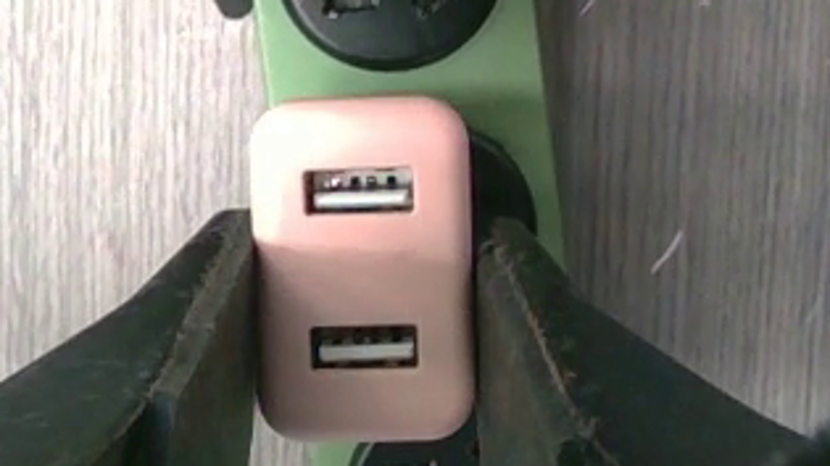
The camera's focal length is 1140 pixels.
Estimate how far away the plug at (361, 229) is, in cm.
13.0
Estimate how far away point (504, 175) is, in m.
0.179
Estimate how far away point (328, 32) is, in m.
0.180
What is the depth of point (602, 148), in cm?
21.5
